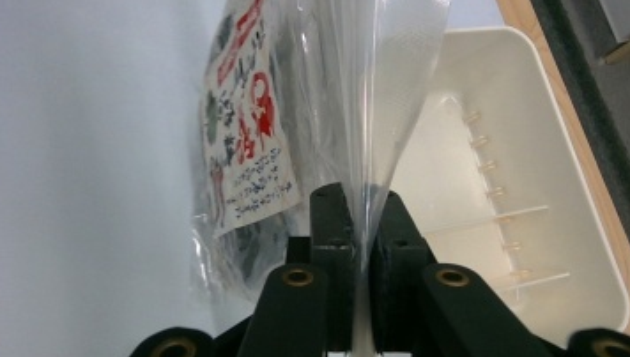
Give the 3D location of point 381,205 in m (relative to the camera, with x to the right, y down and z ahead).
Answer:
(0.015, 0.006, 0.089)

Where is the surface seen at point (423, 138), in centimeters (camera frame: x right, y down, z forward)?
(10.2, -3.7, 35.9)

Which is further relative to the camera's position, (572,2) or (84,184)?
(572,2)

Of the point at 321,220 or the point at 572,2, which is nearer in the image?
the point at 321,220

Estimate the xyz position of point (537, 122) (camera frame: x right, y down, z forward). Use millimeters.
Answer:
(174, -44, 300)

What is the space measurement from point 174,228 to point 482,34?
28.1 centimetres

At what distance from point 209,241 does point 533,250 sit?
0.265 meters

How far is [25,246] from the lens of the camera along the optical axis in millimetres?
273

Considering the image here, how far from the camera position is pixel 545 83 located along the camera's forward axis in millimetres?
290

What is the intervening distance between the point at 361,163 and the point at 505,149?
290 millimetres

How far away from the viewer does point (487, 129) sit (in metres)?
0.351

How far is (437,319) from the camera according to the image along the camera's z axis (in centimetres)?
6.2

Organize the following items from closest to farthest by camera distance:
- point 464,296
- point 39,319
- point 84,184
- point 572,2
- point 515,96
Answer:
point 464,296, point 39,319, point 84,184, point 515,96, point 572,2

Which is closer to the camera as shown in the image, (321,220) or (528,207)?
(321,220)

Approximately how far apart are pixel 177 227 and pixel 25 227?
0.105m

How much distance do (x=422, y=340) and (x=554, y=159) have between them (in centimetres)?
27.5

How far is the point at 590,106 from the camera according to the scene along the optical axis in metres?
1.216

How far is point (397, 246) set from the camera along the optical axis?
0.077 meters

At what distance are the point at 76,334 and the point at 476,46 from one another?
0.368 meters

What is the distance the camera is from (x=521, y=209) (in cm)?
32.4

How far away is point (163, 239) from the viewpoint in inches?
11.50

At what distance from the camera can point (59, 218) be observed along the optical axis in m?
0.282

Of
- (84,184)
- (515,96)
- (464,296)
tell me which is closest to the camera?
(464,296)
